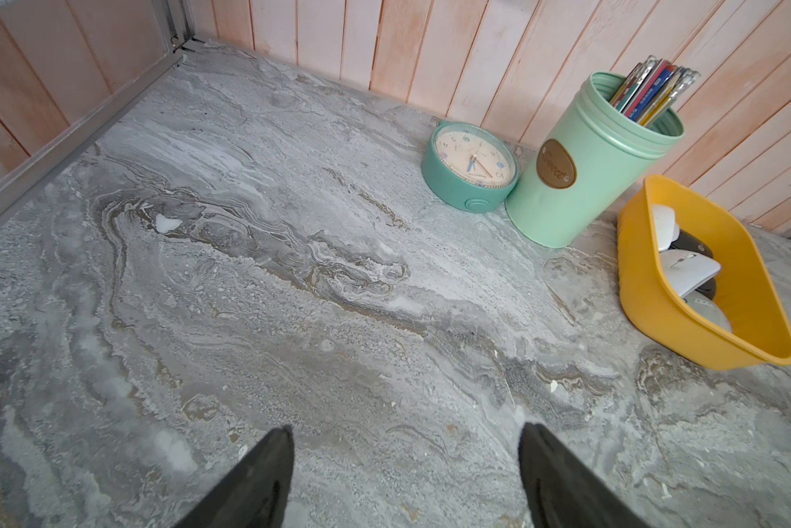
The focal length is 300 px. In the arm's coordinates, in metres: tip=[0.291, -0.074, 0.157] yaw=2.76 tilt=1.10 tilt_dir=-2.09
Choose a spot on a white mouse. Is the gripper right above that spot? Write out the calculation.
White mouse: at (687, 267)
Where the gripper would land: (352, 466)
Gap right in the picture ≈ 0.353 m
Gap up in the picture ≈ 0.178 m
Picture right, in the arm's axes = (cos(yaw), sin(yaw)) = (cos(2.76), sin(2.76)) = (-0.928, 0.372)
Picture up, in the arm's axes = (-sin(yaw), cos(yaw)) = (-0.372, -0.928)
Move = gap right × picture right + gap up × picture up = 0.353 × (-0.928, 0.372) + 0.178 × (-0.372, -0.928) = (-0.394, -0.034) m
Target = tip + move = (0.291, -0.074) + (-0.394, -0.034) = (-0.103, -0.108) m
Distance to move = √((-0.394)² + (-0.034)²) = 0.395 m
Lined up (within 0.02 m)? 0.395 ≥ 0.02, so no
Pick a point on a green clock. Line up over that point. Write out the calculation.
Green clock: at (469, 166)
Where the gripper would land: (352, 466)
Gap right in the picture ≈ 0.109 m
Gap up in the picture ≈ 0.288 m
Picture right, in the arm's axes = (cos(yaw), sin(yaw)) = (cos(2.76), sin(2.76)) = (-0.928, 0.372)
Picture up, in the arm's axes = (-sin(yaw), cos(yaw)) = (-0.372, -0.928)
Move = gap right × picture right + gap up × picture up = 0.109 × (-0.928, 0.372) + 0.288 × (-0.372, -0.928) = (-0.208, -0.227) m
Target = tip + move = (0.291, -0.074) + (-0.208, -0.227) = (0.083, -0.301) m
Distance to move = √((-0.208)² + (-0.227)²) = 0.308 m
Lined up already (within 0.02 m)? 0.308 ≥ 0.02, so no
